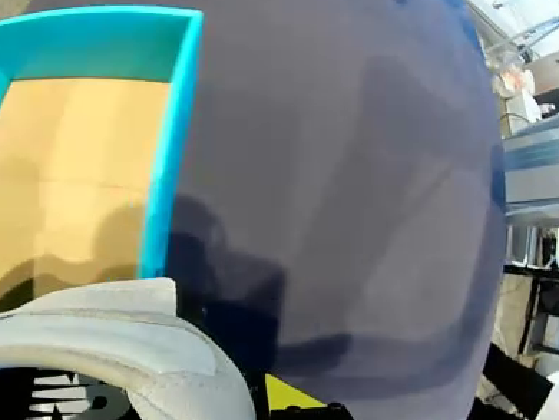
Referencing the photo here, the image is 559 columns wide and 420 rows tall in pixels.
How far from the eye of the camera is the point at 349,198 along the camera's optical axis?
1.330 ft

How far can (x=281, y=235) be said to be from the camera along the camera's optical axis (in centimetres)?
37.1

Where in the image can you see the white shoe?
(83, 340)

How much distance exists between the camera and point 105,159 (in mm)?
312

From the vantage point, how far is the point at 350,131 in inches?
16.53

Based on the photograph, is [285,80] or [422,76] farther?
[422,76]

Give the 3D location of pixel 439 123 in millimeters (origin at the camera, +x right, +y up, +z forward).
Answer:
(292, 166, 486)

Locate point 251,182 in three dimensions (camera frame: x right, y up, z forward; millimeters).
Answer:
(-33, 33, 367)

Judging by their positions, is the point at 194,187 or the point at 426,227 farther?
the point at 426,227

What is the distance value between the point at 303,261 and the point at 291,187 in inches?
3.71

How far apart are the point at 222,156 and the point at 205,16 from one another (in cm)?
23.3

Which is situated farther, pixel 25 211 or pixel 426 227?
pixel 426 227

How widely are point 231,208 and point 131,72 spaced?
8.44 inches

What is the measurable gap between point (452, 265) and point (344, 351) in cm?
24.7

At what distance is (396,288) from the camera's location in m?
0.417

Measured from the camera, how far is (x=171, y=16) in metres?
0.223

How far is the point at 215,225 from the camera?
347 mm

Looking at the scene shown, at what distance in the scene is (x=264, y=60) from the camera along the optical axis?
0.394 metres
